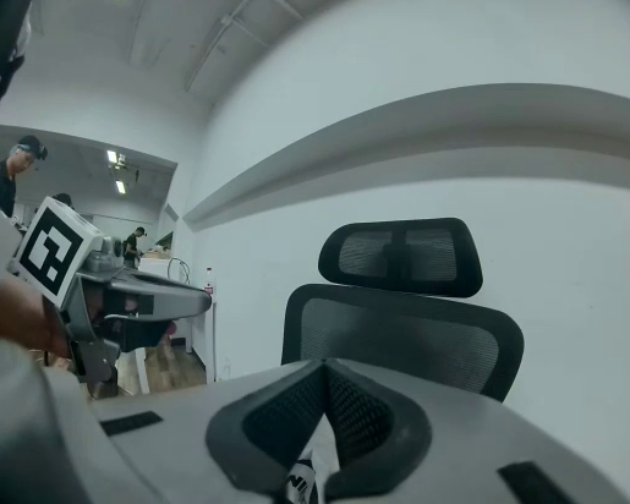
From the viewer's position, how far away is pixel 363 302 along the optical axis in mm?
400

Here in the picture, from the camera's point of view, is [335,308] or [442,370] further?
[335,308]

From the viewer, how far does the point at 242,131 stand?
90.0 centimetres

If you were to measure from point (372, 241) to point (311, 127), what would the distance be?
0.41 m

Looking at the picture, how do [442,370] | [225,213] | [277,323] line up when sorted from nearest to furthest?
1. [442,370]
2. [277,323]
3. [225,213]

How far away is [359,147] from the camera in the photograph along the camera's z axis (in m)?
0.56

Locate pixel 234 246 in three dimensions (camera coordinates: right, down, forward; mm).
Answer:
(-477, -35, 1056)

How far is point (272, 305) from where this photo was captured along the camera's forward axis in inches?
29.86

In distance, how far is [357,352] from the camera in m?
0.38

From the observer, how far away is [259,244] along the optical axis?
0.88 metres

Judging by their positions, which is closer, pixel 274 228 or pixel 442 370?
pixel 442 370

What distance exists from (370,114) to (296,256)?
0.52 metres

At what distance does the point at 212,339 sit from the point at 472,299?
4.855 ft

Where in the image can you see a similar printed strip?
(303,485)

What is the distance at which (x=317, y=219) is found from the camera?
0.66 m

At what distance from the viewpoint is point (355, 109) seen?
0.42 m

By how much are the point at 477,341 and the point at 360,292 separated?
25.9 centimetres

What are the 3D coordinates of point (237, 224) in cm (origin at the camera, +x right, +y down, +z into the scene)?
(-45.8, -16.5, 106.4)
